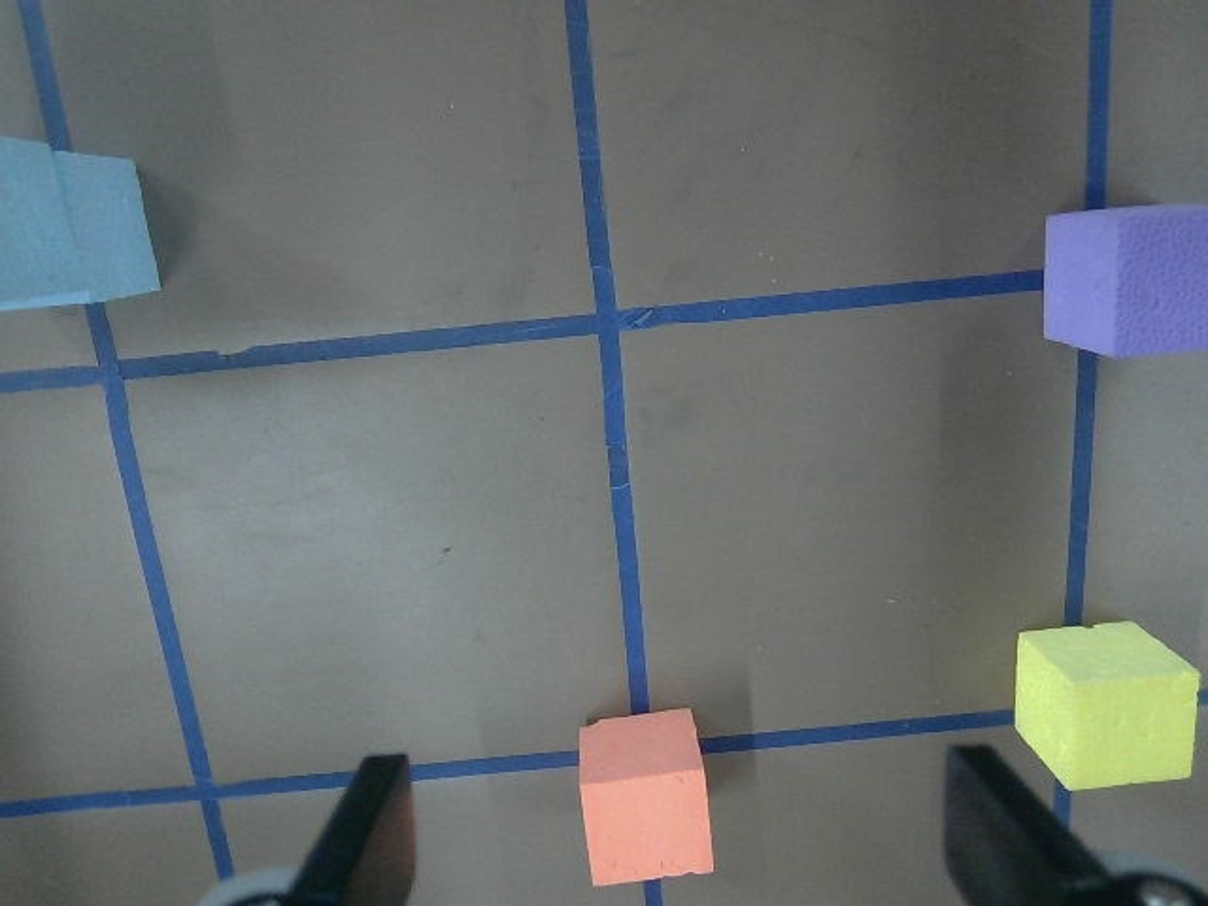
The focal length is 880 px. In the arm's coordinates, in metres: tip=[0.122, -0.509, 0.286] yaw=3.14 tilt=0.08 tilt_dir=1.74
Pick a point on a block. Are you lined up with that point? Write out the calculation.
Block: at (644, 793)
Spot straight below the gripper: (624, 460)
Gap right in the image ≈ 0.005 m
Gap up in the image ≈ -0.155 m
Image right, in the arm's axes = (cos(yaw), sin(yaw)) = (cos(3.14), sin(3.14)) = (-1.000, 0.002)
Image up, in the arm's axes = (-sin(yaw), cos(yaw)) = (-0.002, -1.000)
Move = gap right × image right + gap up × image up = 0.005 × (-1.000, 0.002) + (-0.155) × (-0.002, -1.000) = (-0.005, 0.155) m
Target = tip + move = (0.122, -0.509) + (-0.005, 0.155) = (0.117, -0.354) m
Distance to move = √((-0.005)² + 0.155²) = 0.155 m
Lined up (within 0.02 m)? 0.155 ≥ 0.02, so no
